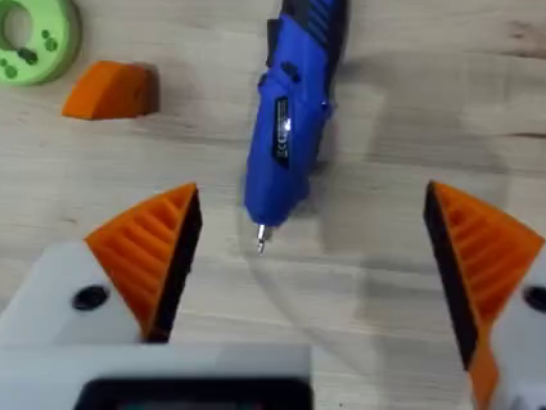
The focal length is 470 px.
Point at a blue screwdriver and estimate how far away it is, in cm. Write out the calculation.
Location: (307, 30)
Endpoints: (259, 94), (331, 107)
Span in the image = √((331 − 259)² + (107 − 94)²) = 73 px
Physical span ≈ 5.3 cm
Depth = focal length × physical span ÷ span in the image = 470 × 5.3 ÷ 73 = 34.1 cm
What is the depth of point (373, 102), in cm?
36.8
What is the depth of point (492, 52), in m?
0.359
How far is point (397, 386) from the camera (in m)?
0.400
